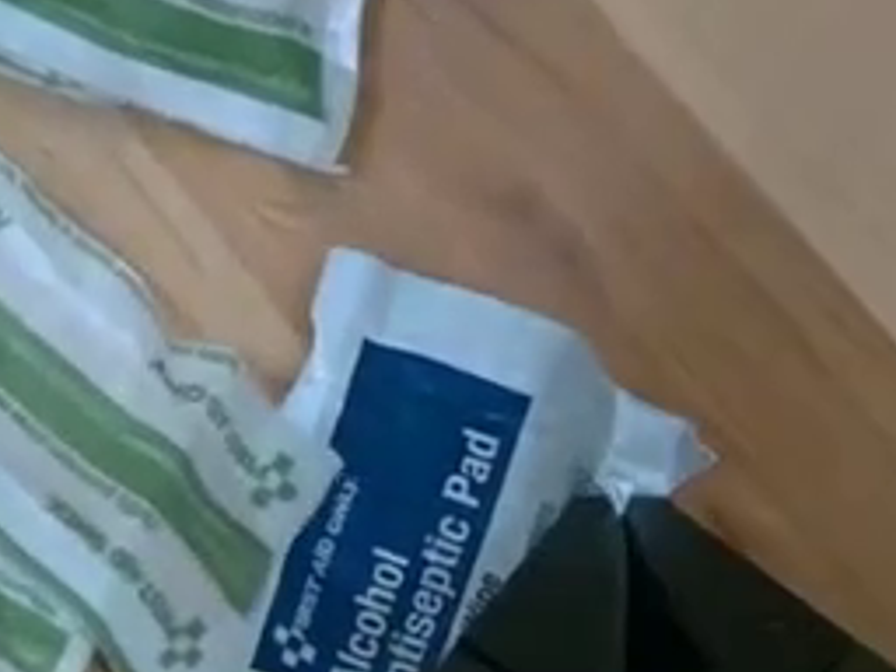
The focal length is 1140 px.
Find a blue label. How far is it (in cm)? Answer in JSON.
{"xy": [383, 554], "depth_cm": 11.7}
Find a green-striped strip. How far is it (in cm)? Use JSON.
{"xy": [229, 54], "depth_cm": 11.3}
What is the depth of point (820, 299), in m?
0.105
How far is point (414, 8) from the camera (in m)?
0.111
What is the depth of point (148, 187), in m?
0.119
